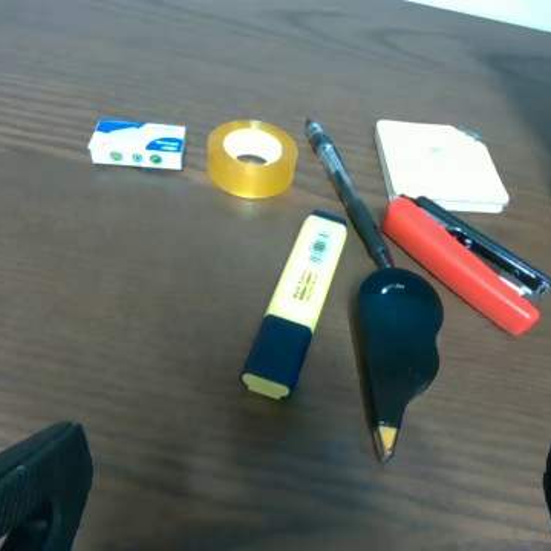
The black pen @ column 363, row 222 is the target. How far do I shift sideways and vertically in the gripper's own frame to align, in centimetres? right by 2.9 centimetres, down by 2.9 centimetres
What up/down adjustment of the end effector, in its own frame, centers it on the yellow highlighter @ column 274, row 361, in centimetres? down by 5.8 centimetres
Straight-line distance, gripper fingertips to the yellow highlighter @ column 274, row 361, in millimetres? approx. 125 millimetres
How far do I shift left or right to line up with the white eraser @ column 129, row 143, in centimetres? left by 10.9 centimetres
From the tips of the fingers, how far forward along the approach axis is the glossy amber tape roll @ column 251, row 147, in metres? approx. 0.244 metres
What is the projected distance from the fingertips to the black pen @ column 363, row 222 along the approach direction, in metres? approx. 0.209 metres
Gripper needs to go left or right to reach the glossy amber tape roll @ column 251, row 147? left
